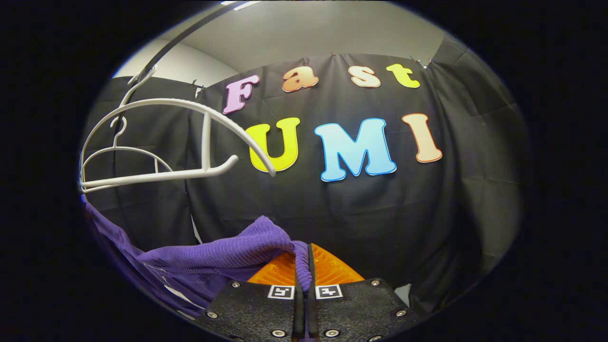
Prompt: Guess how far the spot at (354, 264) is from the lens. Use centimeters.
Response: 64.0cm

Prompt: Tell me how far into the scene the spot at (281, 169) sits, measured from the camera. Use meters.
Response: 0.780m

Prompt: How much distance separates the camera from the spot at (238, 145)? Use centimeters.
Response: 83.5cm

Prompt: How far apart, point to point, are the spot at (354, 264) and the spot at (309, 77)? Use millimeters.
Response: 1270mm

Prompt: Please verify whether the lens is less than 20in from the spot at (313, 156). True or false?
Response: false

